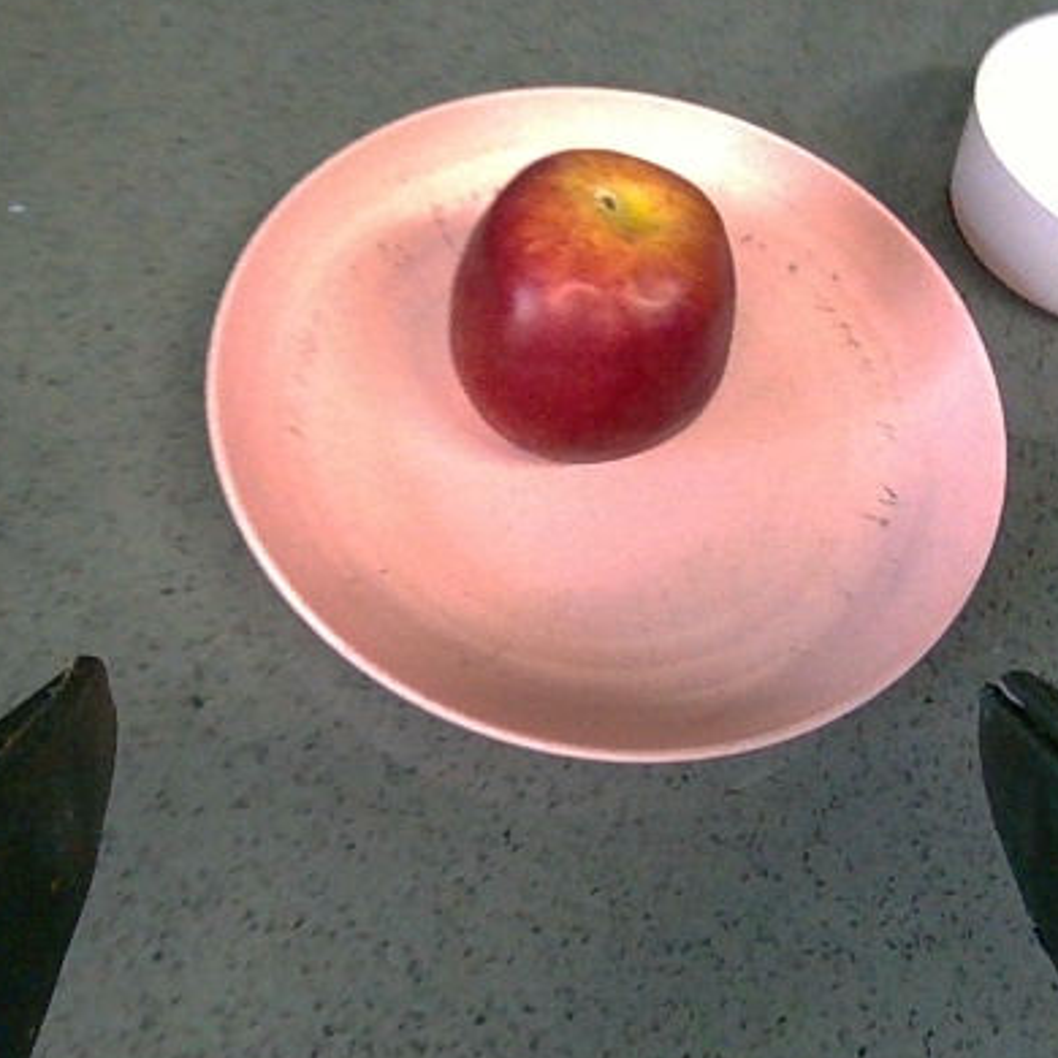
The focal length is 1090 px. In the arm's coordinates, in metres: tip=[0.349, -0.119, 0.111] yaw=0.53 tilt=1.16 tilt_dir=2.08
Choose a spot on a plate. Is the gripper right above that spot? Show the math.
Plate: pixel (392, 546)
Where the gripper would land: (424, 1037)
Offset right in the picture ≈ -0.013 m
Offset up in the picture ≈ 0.121 m
Picture right, in the arm's axes = (cos(yaw), sin(yaw)) = (cos(0.53), sin(0.53)) = (0.863, 0.506)
Picture up, in the arm's axes = (-sin(yaw), cos(yaw)) = (-0.506, 0.863)
Move = offset right · picture right + offset up · picture up = -0.013 · (0.863, 0.506) + 0.121 · (-0.506, 0.863) = (-0.072, 0.098) m
Goal = tip + move = (0.349, -0.119) + (-0.072, 0.098) = (0.277, -0.021) m
Distance to move = √((-0.072)² + 0.098²) = 0.122 m
Lined up (within 0.02 m)? 0.122 ≥ 0.02, so no
